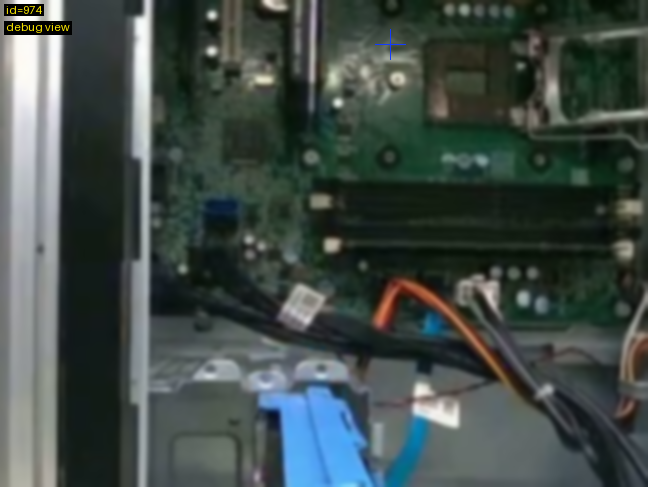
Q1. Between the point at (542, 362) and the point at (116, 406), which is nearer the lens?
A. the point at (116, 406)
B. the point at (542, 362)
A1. A.

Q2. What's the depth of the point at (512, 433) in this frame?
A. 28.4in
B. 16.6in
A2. B.

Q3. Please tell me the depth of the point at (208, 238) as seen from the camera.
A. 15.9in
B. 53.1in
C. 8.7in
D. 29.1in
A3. A.

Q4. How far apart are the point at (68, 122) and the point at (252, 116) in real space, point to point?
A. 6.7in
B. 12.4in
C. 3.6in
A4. A.

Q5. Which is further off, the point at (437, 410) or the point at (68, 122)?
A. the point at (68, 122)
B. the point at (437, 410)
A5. B.

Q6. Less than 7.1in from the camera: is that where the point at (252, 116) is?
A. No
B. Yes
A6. A.

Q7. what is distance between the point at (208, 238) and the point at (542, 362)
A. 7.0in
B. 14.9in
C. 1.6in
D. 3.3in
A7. A.

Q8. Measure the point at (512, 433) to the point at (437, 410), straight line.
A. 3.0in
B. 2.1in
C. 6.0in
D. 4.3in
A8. A.

